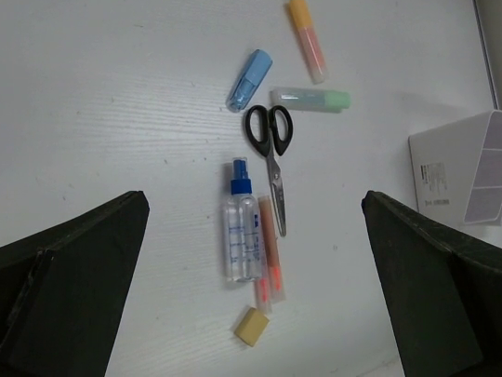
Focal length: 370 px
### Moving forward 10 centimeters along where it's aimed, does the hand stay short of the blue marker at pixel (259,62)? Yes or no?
Yes.

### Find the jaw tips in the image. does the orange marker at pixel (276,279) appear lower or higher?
Lower.

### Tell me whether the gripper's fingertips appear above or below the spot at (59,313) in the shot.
Above.

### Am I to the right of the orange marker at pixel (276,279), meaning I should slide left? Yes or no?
No.

